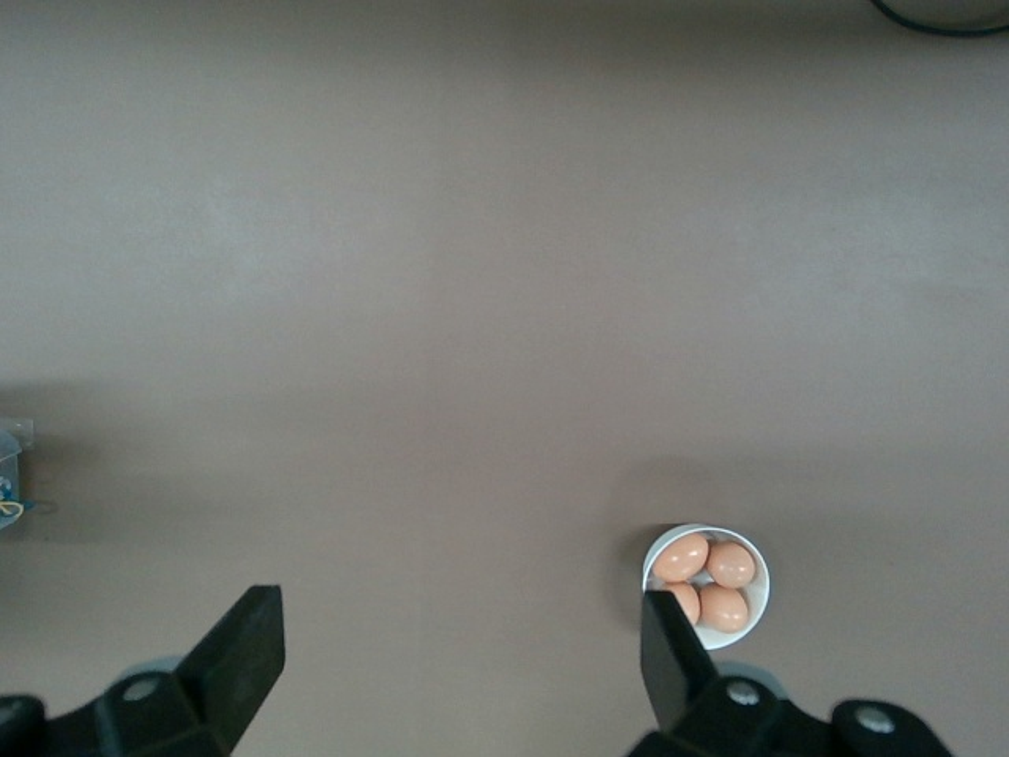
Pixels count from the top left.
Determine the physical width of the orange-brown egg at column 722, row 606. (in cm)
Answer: 4.2 centimeters
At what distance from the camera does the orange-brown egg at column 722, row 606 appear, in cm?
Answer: 56.3 centimeters
